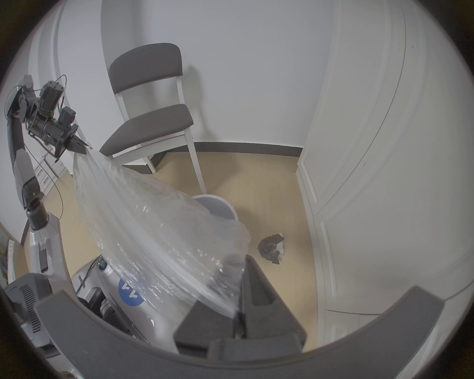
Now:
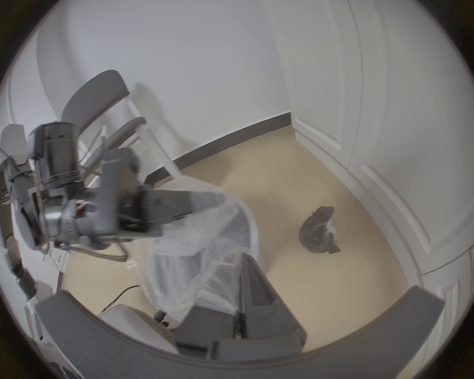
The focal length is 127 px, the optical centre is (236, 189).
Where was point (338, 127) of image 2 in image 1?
[321, 188]
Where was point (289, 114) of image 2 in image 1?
[301, 149]
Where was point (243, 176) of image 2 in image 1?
[242, 184]
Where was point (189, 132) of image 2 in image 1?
[216, 127]
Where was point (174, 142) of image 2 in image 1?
[201, 128]
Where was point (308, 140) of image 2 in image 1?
[302, 181]
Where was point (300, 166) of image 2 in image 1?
[286, 197]
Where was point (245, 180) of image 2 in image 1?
[242, 188]
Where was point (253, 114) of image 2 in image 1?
[273, 137]
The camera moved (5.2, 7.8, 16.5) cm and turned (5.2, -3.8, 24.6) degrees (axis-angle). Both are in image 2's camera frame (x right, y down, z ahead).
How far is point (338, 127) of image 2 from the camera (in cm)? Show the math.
Same point in image 1: (321, 188)
Lens distortion: too large to triangulate
Depth ~ 31.4 cm
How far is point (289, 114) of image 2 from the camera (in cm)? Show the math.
Same point in image 1: (301, 149)
Lens distortion: too large to triangulate
Depth ~ 75.9 cm
